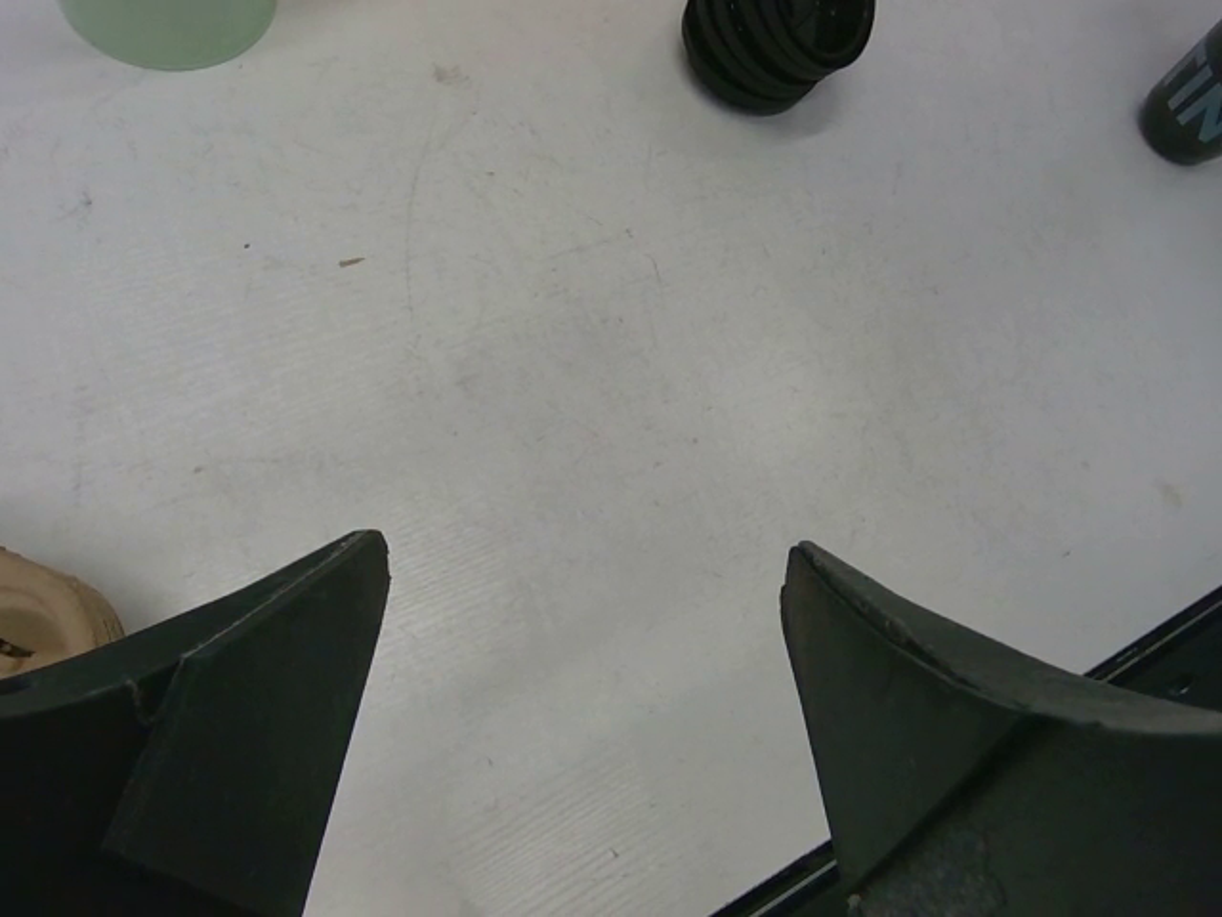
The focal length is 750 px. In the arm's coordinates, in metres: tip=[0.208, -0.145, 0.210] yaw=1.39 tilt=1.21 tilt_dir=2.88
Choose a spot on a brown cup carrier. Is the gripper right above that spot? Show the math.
Brown cup carrier: pixel (52, 619)
Going straight down, the gripper lands at: (505, 638)
Offset right in the picture ≈ -0.156 m
Offset up in the picture ≈ -0.004 m
Picture right, in the arm's axes = (cos(yaw), sin(yaw)) = (cos(1.39), sin(1.39)) = (0.180, 0.984)
Picture up, in the arm's axes = (-sin(yaw), cos(yaw)) = (-0.984, 0.180)
Move = offset right × picture right + offset up × picture up = -0.156 × (0.180, 0.984) + (-0.004) × (-0.984, 0.180) = (-0.024, -0.154) m
Target = tip + move = (0.208, -0.145) + (-0.024, -0.154) = (0.184, -0.299) m
Length of the move = √((-0.024)² + (-0.154)²) = 0.156 m
Lined up (within 0.02 m)? 0.156 ≥ 0.02, so no
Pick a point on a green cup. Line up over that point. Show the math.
Green cup: pixel (146, 33)
Going straight down, the gripper lands at: (505, 638)
Offset right in the picture ≈ -0.192 m
Offset up in the picture ≈ 0.277 m
Picture right, in the arm's axes = (cos(yaw), sin(yaw)) = (cos(1.39), sin(1.39)) = (0.180, 0.984)
Picture up, in the arm's axes = (-sin(yaw), cos(yaw)) = (-0.984, 0.180)
Move = offset right × picture right + offset up × picture up = -0.192 × (0.180, 0.984) + 0.277 × (-0.984, 0.180) = (-0.307, -0.139) m
Target = tip + move = (0.208, -0.145) + (-0.307, -0.139) = (-0.099, -0.284) m
Length of the move = √((-0.307)² + (-0.139)²) = 0.337 m
Lined up already (within 0.02 m)? 0.337 ≥ 0.02, so no
